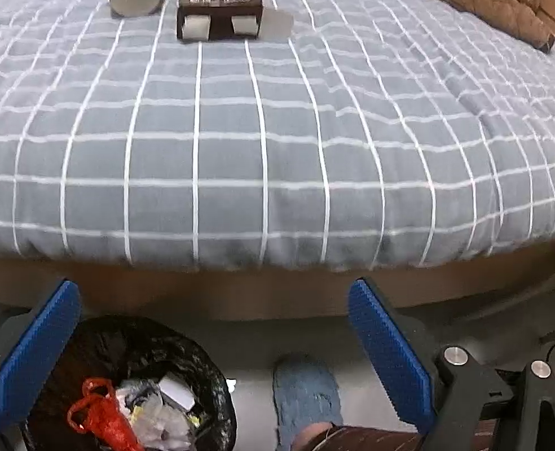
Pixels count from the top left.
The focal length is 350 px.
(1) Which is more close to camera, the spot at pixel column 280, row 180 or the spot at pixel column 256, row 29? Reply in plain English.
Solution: The closer one is the spot at pixel column 280, row 180.
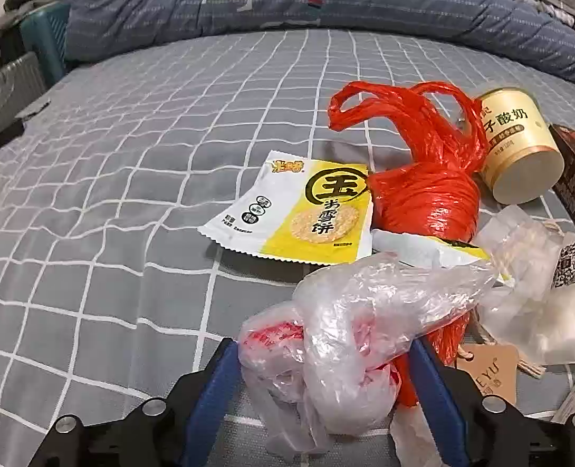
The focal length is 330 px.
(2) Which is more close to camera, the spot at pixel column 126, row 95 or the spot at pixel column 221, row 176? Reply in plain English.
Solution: The closer one is the spot at pixel column 221, row 176.
